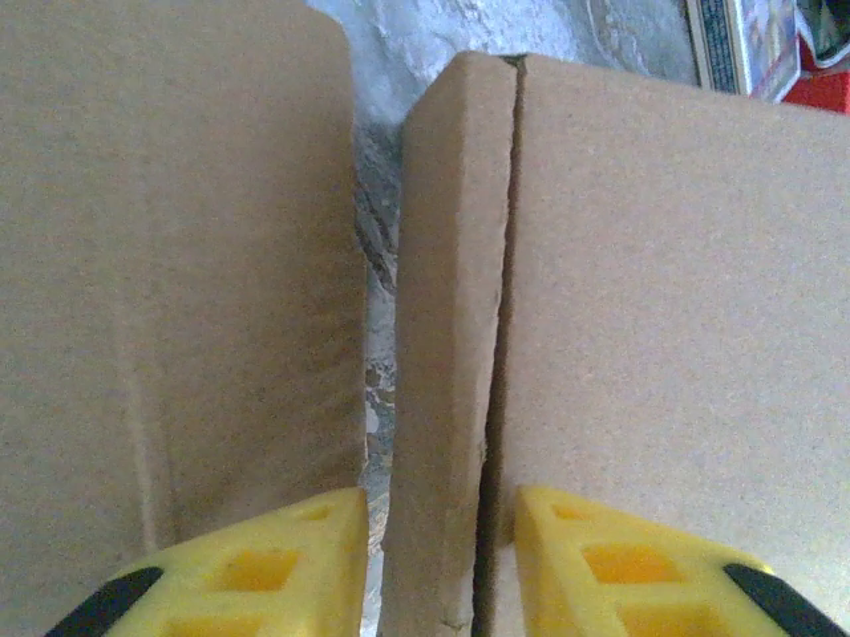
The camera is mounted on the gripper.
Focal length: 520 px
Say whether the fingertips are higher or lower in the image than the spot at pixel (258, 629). The fingertips are higher in the image.
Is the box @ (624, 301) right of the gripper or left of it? Should be right.
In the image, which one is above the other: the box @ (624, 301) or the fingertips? In the image, the box @ (624, 301) is above the fingertips.
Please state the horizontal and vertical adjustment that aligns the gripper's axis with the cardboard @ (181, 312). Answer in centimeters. Shift 5.1cm to the left and 2.9cm up.
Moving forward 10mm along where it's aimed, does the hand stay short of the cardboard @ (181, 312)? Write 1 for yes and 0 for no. 1
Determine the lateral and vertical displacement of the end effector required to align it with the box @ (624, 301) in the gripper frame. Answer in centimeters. Move the gripper 3.4cm to the right and 3.3cm up.
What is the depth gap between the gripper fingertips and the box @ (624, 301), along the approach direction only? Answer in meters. 0.020m.
